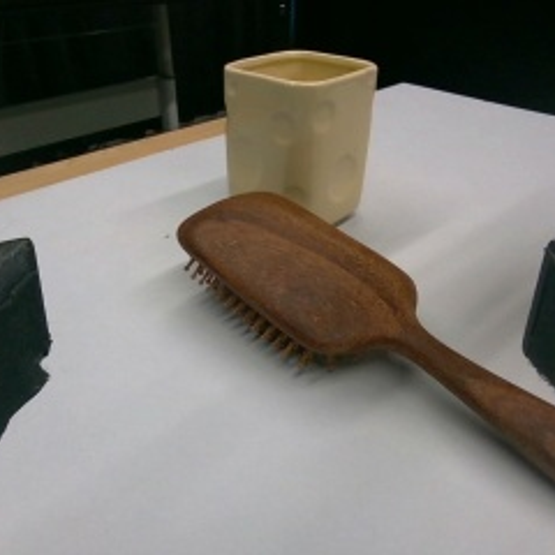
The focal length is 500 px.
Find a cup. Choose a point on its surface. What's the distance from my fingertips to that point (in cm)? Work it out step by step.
Where the fingertips would meet: at (297, 306), depth ≈ 11.2 cm
Cup: at (297, 91), depth ≈ 29.4 cm
Ahead = object depth - fingertip depth = 29.4 - 11.2 = 18.2 cm
Right of the fingertips ≈ 1.7 cm
Down from the fingertips ≈ -11.5 cm
Total distance = sqrt(ahead^2 + right^2 + down^2) = sqrt(18.2^2 + 1.7^2 + (-11.5)^2) = 21.6 cm
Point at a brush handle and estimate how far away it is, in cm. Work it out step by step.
Position in the image: (549, 435)
Edges: (502, 436), (534, 397)
Size in the image = sqrt((534 - 502)^2 + (436 - 397)^2) = 50 px
Real size ≈ 2.1 cm
Distance = focal length * real size / size in the image = 500 * 2.1 / 50 = 21.0 cm
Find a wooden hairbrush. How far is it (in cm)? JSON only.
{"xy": [315, 290], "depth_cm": 24.0}
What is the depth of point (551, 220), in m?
0.379
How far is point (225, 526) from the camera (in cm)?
18.7
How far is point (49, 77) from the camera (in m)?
1.891
